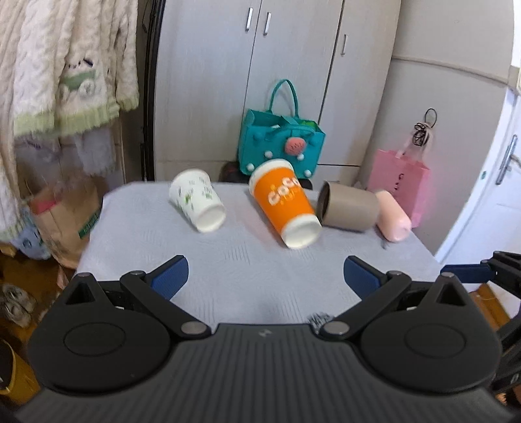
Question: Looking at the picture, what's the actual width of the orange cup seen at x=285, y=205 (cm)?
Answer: 7.2 cm

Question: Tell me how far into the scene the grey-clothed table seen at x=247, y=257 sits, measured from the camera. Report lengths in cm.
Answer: 32.6 cm

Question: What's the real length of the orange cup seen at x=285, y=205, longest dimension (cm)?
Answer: 15.3 cm

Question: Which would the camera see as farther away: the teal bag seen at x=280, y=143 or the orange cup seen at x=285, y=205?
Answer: The teal bag

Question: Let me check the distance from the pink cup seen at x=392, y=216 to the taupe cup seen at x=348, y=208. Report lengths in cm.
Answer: 9.9 cm

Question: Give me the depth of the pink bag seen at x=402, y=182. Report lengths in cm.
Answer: 90.4 cm

